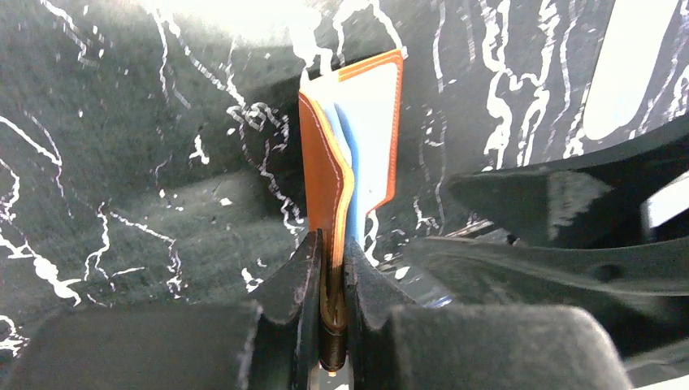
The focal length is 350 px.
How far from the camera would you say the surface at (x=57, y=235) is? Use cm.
about 17.8cm
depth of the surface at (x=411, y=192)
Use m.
about 0.269m
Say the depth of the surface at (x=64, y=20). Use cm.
about 14.4cm
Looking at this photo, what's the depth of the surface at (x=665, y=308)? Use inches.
about 4.3in
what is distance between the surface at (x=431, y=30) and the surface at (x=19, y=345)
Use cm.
about 30.2cm
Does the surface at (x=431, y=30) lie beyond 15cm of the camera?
yes
